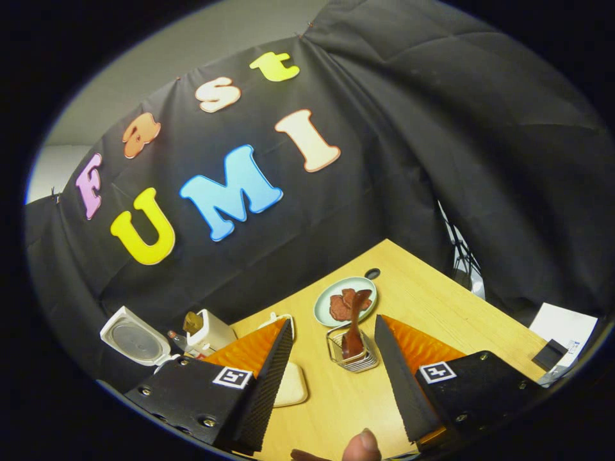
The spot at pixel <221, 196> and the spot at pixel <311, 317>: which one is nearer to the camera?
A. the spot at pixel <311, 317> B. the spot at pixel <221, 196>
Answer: A
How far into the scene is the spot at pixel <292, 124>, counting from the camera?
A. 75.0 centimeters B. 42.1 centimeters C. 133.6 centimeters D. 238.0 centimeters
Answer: A
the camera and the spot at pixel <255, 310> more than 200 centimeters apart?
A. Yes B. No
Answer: B
